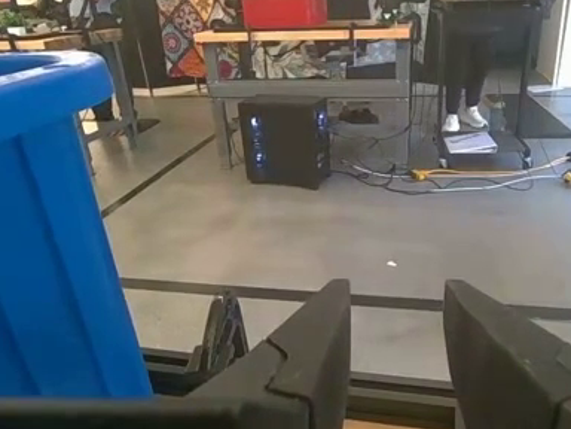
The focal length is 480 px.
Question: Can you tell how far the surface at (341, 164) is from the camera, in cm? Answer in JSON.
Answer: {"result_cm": 312.5}

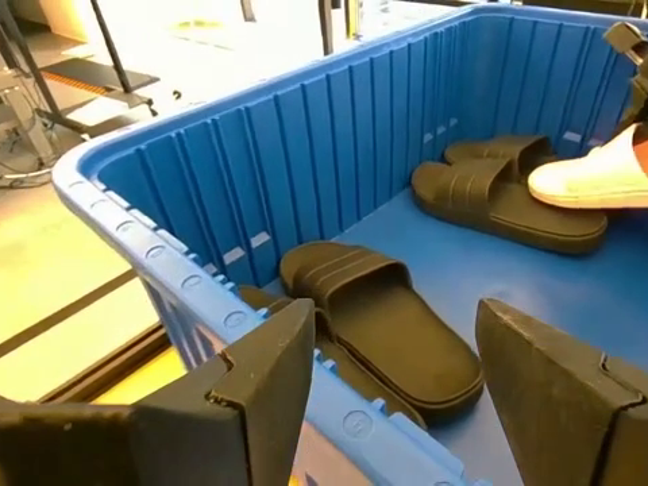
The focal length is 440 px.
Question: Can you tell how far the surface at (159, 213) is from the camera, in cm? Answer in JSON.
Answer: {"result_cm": 34.9}

